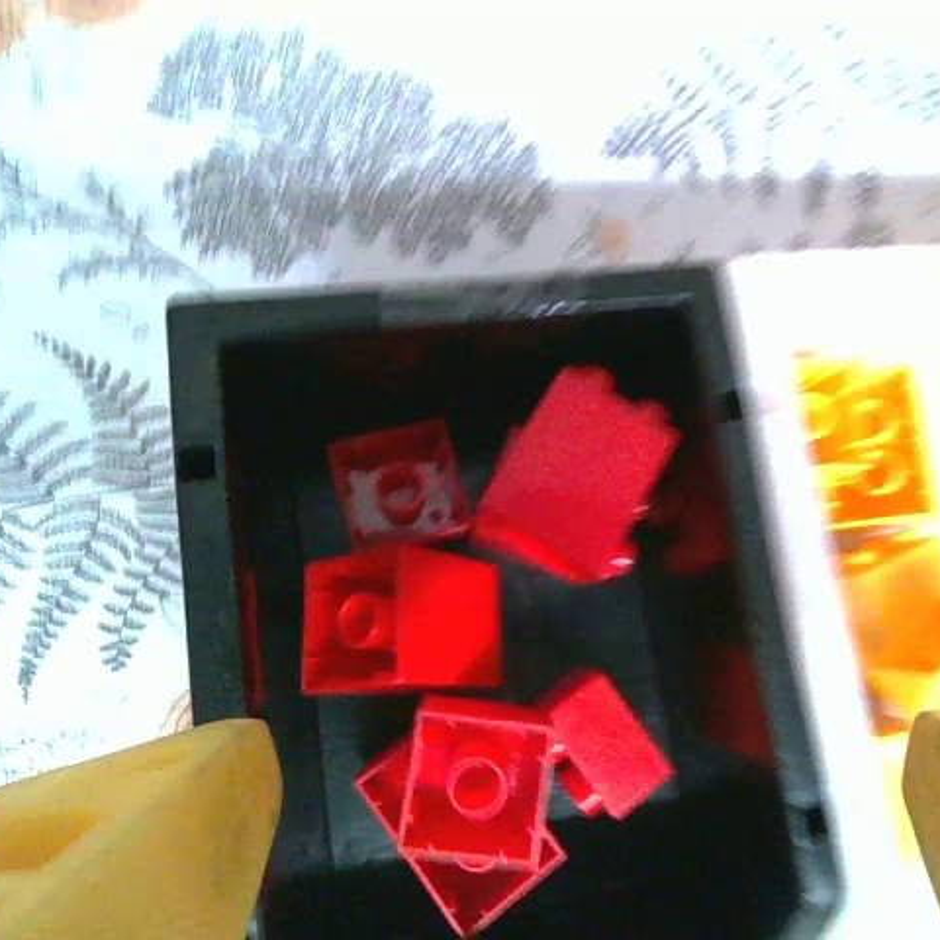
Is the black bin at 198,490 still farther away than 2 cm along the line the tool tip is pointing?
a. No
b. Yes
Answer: b
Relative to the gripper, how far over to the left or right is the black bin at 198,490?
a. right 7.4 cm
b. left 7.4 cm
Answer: b
